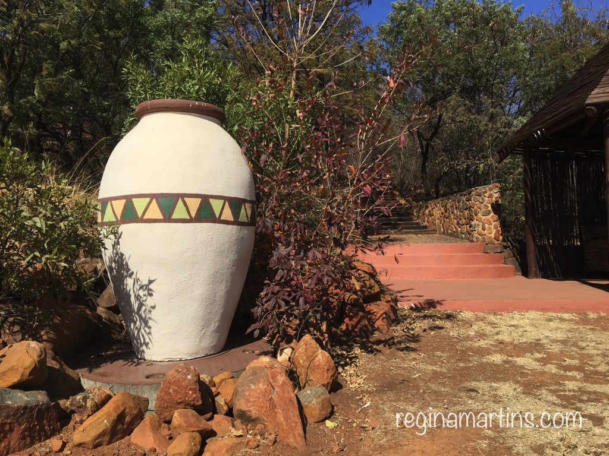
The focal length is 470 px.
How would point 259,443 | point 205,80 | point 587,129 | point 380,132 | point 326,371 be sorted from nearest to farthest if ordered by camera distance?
point 259,443
point 326,371
point 380,132
point 205,80
point 587,129

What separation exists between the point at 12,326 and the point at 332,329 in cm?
257

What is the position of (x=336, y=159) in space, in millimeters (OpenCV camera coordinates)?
(260, -550, 3777)

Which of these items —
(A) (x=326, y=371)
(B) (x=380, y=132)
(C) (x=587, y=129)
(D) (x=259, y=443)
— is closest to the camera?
(D) (x=259, y=443)

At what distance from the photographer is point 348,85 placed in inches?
571

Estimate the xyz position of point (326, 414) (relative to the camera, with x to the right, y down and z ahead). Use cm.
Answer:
(14, 117, 295)

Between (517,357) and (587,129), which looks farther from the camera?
(587,129)

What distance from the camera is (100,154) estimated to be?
10.6 meters

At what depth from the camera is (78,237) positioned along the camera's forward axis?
10.7 feet

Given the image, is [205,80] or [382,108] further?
[205,80]

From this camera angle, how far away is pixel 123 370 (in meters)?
3.31

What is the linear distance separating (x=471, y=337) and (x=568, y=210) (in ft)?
16.6

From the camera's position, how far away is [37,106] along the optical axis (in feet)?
31.3

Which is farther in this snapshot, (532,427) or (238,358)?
(238,358)

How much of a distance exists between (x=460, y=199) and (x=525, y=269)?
218 cm

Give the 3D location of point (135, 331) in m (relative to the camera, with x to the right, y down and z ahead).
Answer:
(-1.28, 0.78, 3.56)

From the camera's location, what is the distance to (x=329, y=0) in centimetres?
542

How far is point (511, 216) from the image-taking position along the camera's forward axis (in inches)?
577

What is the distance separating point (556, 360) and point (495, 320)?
4.47 feet

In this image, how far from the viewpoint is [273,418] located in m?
2.76

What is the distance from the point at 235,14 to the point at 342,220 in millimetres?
9358

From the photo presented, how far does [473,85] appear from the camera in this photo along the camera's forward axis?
1420cm

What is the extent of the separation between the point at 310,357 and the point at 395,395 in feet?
2.10
